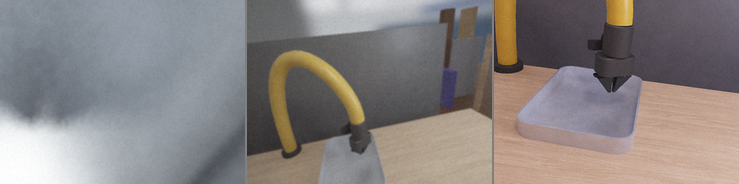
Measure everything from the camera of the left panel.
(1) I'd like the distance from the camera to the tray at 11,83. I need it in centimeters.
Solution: Around 12.3cm.
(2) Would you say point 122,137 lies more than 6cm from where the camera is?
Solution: Yes.
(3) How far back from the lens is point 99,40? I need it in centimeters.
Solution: Around 12.9cm.
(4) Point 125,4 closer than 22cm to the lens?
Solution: Yes.
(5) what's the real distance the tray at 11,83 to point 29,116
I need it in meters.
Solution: Around 0.016m.
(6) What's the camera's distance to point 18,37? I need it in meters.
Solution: Around 0.120m.
